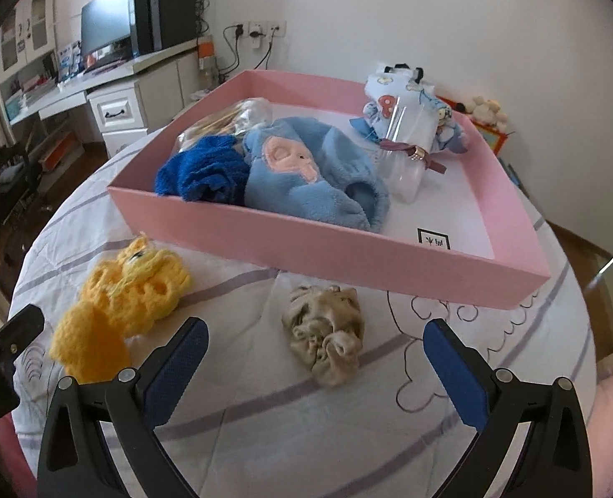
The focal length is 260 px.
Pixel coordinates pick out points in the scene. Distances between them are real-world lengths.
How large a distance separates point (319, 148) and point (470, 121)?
0.22m

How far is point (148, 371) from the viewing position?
67 mm

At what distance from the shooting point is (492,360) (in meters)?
0.12

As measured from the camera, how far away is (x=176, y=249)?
153 millimetres

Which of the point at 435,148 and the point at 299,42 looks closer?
the point at 435,148

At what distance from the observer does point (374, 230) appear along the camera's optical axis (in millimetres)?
155

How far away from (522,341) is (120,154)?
41.4 centimetres

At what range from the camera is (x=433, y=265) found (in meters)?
0.12

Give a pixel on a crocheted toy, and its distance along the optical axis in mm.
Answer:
[121,299], 93 mm

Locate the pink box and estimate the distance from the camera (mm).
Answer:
(358, 250), 121 mm

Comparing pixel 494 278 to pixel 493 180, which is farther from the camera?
pixel 493 180

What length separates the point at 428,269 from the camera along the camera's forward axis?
12.3 centimetres

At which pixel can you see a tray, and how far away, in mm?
[318,246], 124 mm

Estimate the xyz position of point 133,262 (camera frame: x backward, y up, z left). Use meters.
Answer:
(-0.101, -0.007, 0.082)

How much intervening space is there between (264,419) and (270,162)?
13.0 centimetres

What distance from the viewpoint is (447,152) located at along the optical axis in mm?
259

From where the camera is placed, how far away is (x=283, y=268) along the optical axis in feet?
0.48

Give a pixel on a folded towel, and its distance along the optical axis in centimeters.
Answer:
(204, 175), 11.0 centimeters

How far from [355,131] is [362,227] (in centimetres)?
17.6

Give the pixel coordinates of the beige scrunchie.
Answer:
(324, 339)

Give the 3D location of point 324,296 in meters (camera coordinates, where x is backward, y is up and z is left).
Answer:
(-0.111, -0.020, -0.008)

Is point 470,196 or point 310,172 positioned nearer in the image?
point 310,172

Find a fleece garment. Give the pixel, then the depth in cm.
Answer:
(313,179), 12.9 cm
